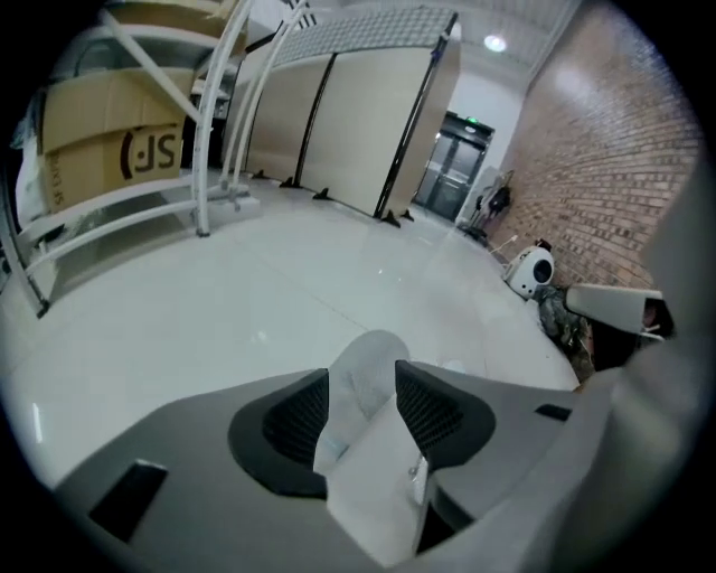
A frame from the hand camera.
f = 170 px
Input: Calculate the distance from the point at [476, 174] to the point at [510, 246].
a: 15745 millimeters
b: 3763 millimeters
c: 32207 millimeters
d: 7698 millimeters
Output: b
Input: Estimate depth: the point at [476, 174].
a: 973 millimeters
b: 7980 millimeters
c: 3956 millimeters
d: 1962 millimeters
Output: c
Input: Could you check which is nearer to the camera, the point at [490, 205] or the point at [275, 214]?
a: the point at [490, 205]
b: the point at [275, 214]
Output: b
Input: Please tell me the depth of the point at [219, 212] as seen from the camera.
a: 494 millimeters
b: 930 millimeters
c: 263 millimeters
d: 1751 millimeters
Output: a
